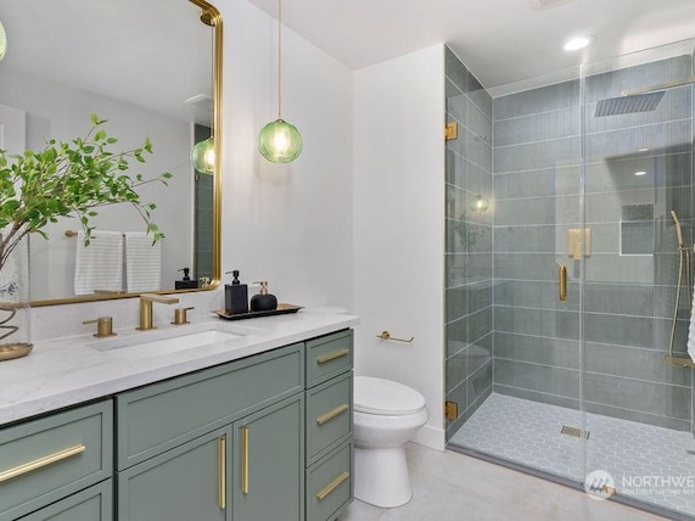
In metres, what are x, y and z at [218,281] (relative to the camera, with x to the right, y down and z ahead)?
(-0.61, 0.10, 1.84)

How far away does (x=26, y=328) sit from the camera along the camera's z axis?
1.12 m

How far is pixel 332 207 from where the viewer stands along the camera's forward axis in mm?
2595

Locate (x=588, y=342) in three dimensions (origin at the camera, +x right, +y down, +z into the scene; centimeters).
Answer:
(149, 51, 242)

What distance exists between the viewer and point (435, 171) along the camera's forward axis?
2.46m

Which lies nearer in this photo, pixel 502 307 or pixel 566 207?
pixel 566 207

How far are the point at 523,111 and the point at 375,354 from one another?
2127 millimetres

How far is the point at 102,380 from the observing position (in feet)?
2.92

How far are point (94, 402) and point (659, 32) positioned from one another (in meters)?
3.27

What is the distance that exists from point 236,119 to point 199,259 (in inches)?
28.9

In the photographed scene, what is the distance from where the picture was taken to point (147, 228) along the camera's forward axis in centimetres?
160

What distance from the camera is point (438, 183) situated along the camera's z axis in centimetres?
245

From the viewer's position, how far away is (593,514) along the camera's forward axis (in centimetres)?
183

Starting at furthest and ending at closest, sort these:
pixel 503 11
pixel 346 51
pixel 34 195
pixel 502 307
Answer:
pixel 502 307
pixel 346 51
pixel 503 11
pixel 34 195

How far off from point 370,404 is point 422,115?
5.84 ft

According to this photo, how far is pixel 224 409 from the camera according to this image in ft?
3.83

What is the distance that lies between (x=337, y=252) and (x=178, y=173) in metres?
1.20

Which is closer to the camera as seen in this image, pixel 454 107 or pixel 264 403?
pixel 264 403

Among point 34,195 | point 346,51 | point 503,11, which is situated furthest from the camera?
point 346,51

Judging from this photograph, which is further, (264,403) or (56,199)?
(264,403)

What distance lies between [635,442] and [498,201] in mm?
1725

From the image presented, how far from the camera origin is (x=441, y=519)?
1.77 metres

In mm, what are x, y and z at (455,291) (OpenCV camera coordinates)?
(714, 205, 2572)
